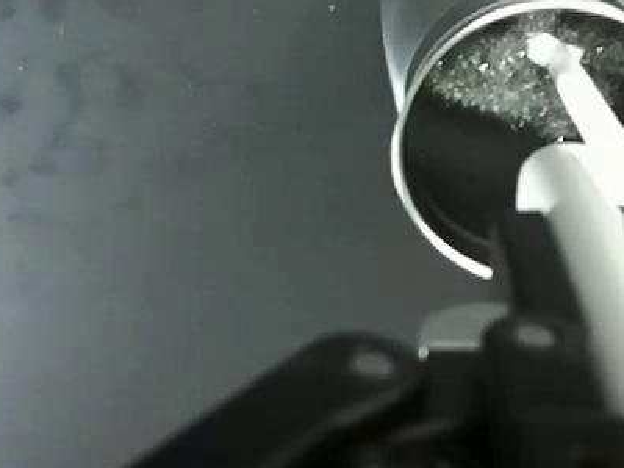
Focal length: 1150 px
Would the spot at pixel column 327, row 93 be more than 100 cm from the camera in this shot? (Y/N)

N

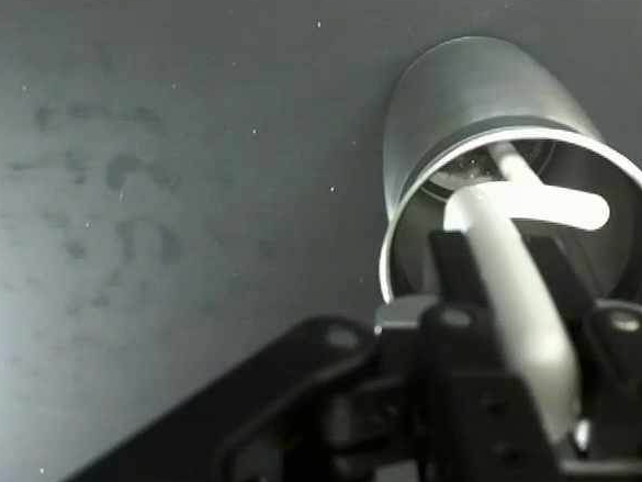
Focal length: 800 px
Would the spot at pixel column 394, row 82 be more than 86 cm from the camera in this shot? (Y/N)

N

